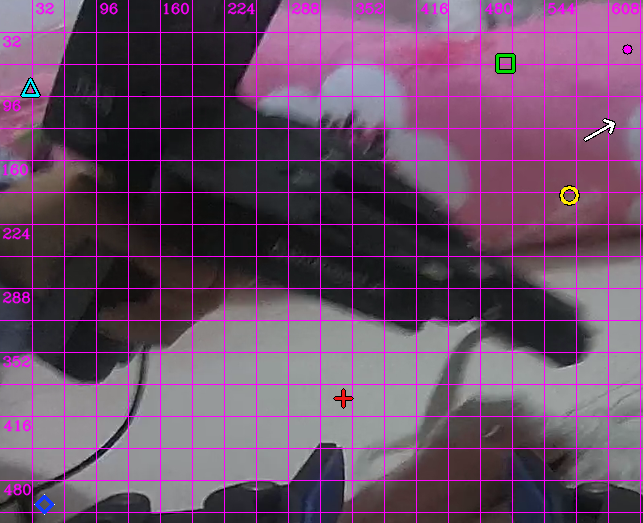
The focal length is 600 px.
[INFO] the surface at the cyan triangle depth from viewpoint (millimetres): 785
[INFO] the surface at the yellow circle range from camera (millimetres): 556
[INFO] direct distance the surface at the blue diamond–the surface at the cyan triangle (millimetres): 633
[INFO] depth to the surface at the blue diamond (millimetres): 381
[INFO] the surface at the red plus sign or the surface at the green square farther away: surface at the green square
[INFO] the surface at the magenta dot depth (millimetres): 551
